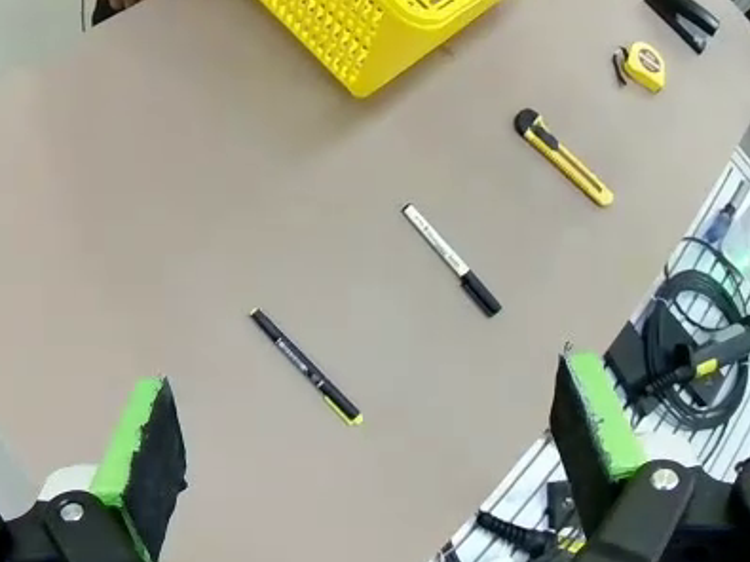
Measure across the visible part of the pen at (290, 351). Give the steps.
Real size ≈ 13.4 cm
Edges: (252, 311), (358, 422)
Apparent size = √((358 − 252)² + (422 − 311)²) = 153 px
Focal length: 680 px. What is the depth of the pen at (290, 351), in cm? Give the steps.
Depth = focal length × real size ÷ apparent size = 680 × 13.4 ÷ 153 = 59.6 cm
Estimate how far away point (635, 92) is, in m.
0.836
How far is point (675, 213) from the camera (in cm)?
77.2
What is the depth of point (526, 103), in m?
0.775
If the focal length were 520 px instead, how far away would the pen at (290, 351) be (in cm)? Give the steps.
Depth = focal length × real size ÷ apparent size = 520 × 13.4 ÷ 153 = 45.5 cm
